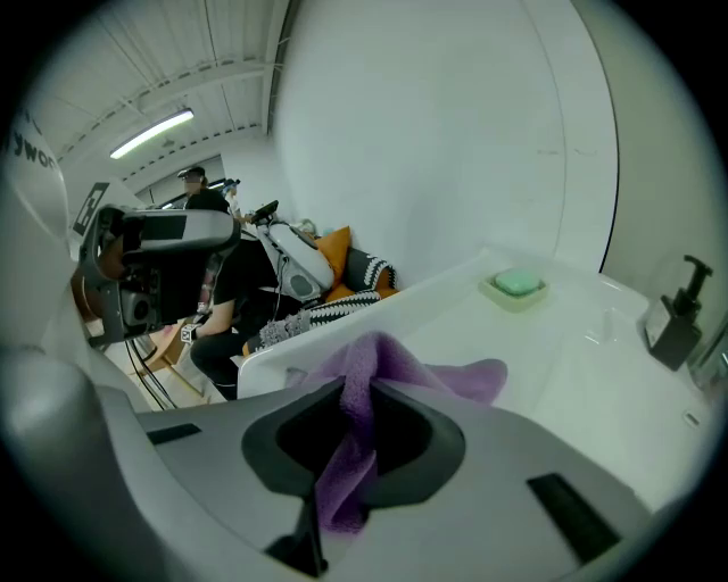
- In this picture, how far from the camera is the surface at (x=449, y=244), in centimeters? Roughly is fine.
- 44 centimeters or so.
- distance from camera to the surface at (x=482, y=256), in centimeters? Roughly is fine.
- That's 32 centimeters.
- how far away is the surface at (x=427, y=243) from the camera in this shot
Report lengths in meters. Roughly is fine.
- It's about 0.52 meters away.
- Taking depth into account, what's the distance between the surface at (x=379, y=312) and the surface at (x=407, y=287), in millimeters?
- 520 millimeters or so.
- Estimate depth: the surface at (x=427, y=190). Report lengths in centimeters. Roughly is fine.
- 43 centimeters from the camera.
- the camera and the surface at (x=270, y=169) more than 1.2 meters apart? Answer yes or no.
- Yes.
